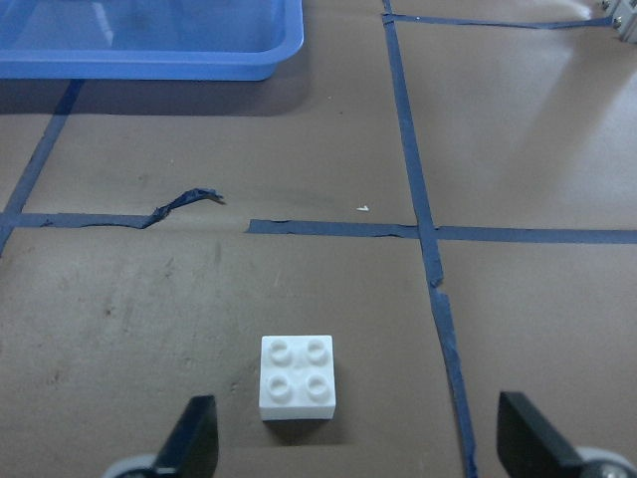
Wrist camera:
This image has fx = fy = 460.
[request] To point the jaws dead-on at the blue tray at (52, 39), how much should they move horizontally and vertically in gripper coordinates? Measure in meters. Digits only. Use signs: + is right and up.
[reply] [-0.226, 0.192]
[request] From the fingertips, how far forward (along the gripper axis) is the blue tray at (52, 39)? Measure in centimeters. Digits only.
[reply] 22.7
